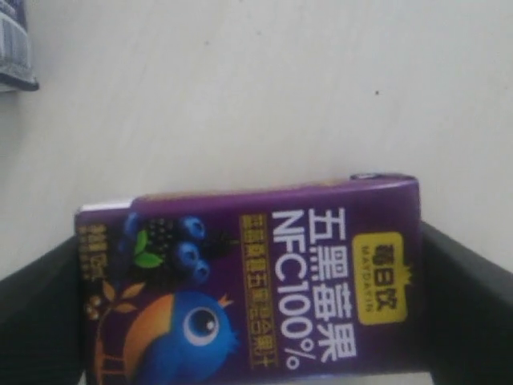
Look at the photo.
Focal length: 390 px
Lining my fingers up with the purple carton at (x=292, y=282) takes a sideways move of 0.006 m right.
